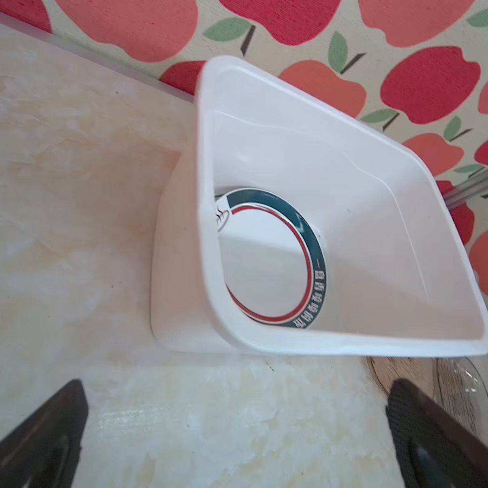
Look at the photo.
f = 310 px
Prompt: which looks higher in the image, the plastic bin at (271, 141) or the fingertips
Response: the plastic bin at (271, 141)

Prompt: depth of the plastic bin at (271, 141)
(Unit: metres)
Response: around 0.356m

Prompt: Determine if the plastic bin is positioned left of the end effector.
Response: no

